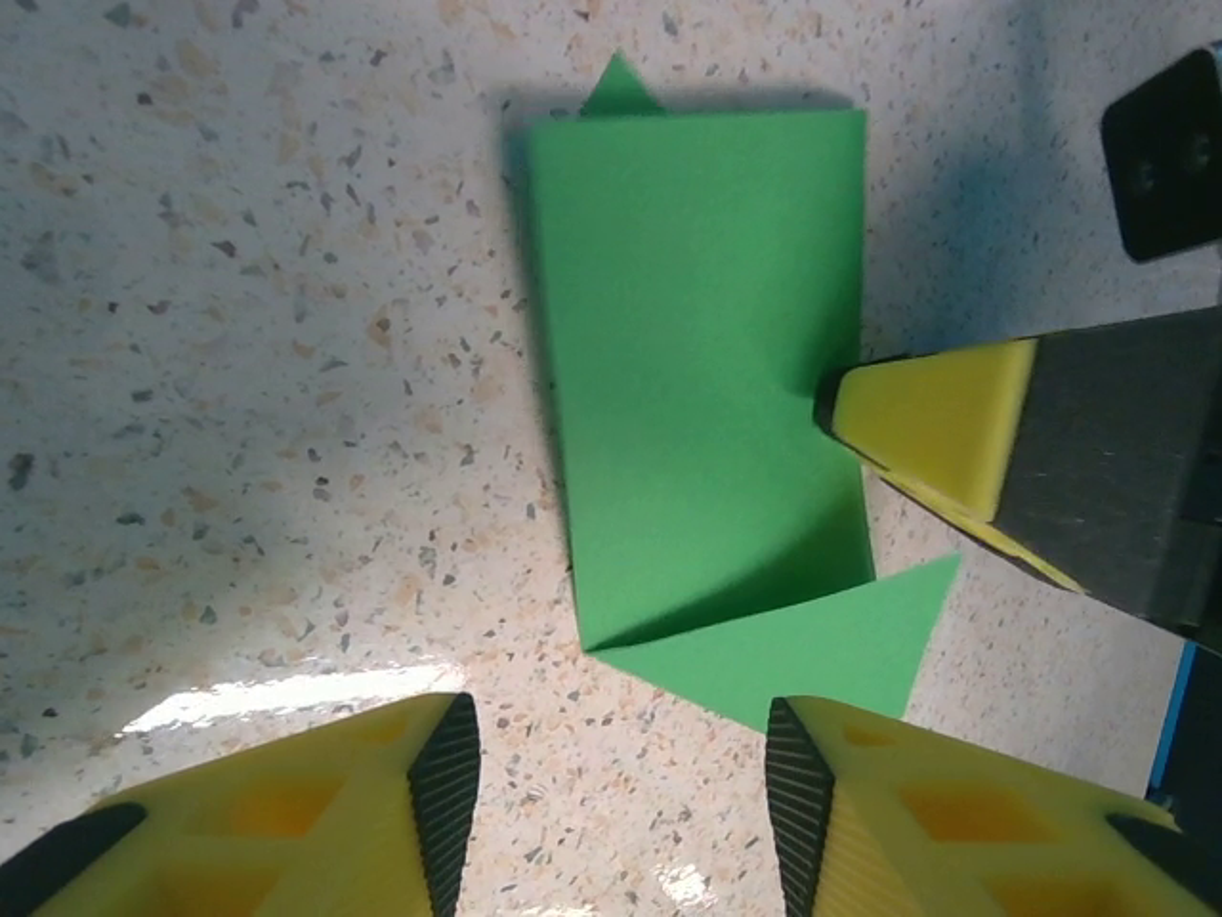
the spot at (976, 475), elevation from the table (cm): 4.9
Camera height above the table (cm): 10.9
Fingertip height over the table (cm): 4.6
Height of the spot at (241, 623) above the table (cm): 0.0
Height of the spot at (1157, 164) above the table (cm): 4.5
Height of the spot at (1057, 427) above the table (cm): 5.8
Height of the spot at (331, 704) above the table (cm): 0.0
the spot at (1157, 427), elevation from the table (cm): 7.0
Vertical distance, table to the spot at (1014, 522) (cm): 5.5
